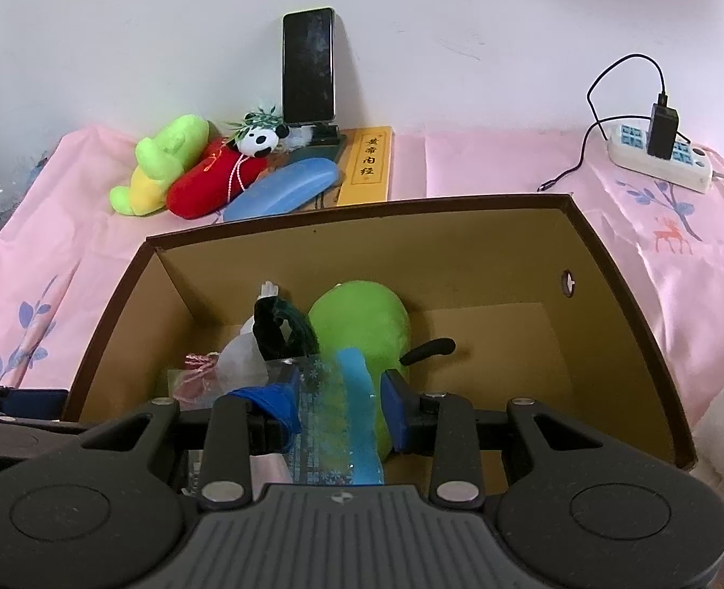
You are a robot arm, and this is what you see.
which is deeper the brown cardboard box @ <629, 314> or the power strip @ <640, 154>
The power strip.
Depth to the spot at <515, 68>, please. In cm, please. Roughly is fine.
About 48 cm.
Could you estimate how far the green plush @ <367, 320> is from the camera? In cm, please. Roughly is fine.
About 25 cm.
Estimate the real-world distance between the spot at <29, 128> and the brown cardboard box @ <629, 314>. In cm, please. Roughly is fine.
About 105 cm.
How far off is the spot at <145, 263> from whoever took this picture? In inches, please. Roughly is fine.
About 11 in.
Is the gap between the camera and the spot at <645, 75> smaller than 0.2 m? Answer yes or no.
No.
